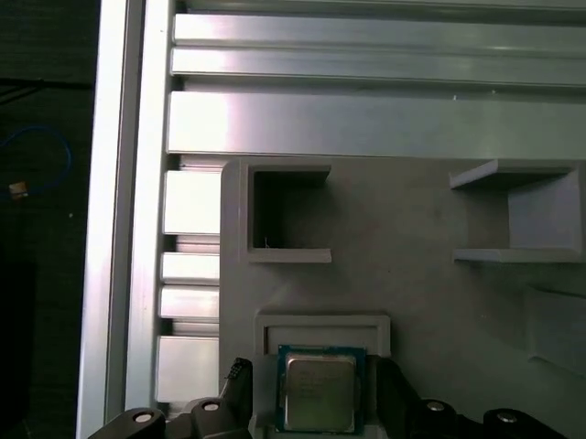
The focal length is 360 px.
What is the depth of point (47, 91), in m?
1.058
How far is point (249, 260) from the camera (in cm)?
12.9
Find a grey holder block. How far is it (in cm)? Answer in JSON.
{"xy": [526, 205], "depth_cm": 15.7}
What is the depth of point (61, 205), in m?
1.033
